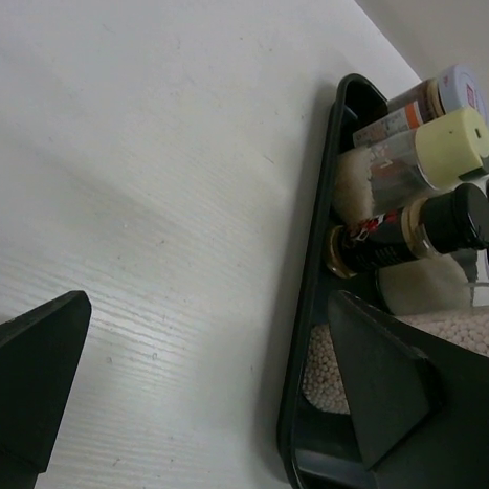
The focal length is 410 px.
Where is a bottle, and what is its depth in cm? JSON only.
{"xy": [451, 222], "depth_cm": 23.5}
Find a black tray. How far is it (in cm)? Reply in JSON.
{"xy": [318, 452], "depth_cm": 26.2}
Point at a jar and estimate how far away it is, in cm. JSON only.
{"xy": [419, 162], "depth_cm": 27.3}
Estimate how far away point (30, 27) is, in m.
0.206
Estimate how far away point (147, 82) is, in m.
0.245
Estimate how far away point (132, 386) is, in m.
0.199
